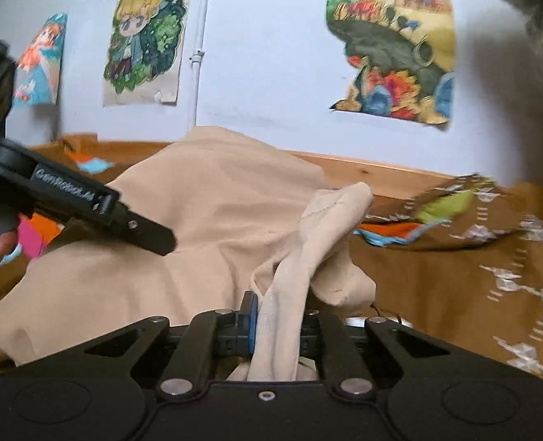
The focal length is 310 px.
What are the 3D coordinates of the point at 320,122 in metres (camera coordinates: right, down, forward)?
(0.097, -0.191, 0.576)

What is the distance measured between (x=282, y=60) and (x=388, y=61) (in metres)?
0.21

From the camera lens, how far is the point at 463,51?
1.453 ft

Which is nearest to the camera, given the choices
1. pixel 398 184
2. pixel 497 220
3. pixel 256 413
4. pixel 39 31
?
pixel 256 413

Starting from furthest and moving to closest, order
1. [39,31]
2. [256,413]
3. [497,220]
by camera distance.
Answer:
1. [39,31]
2. [497,220]
3. [256,413]

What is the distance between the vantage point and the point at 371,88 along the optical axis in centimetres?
52.8

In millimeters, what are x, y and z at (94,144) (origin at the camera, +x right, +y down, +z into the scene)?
(-448, -195, 668)

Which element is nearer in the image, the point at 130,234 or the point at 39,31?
the point at 130,234

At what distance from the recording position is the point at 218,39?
0.59 m

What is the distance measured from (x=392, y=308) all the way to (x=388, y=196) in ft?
0.74

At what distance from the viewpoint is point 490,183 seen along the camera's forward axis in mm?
372

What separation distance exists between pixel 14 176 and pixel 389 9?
638 mm

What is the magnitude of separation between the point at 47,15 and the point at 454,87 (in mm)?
1293

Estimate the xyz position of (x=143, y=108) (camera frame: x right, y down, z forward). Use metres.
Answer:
(-0.319, -0.282, 0.682)

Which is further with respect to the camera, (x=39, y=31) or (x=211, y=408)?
(x=39, y=31)

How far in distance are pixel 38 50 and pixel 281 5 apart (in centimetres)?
72.1

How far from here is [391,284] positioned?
0.37 meters

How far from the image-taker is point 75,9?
664 mm

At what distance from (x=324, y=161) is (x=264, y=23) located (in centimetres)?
32.8

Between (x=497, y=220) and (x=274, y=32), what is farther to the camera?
(x=274, y=32)

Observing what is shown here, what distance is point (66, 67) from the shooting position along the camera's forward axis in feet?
2.38

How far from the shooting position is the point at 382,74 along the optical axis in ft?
1.68

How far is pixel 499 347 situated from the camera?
229 millimetres
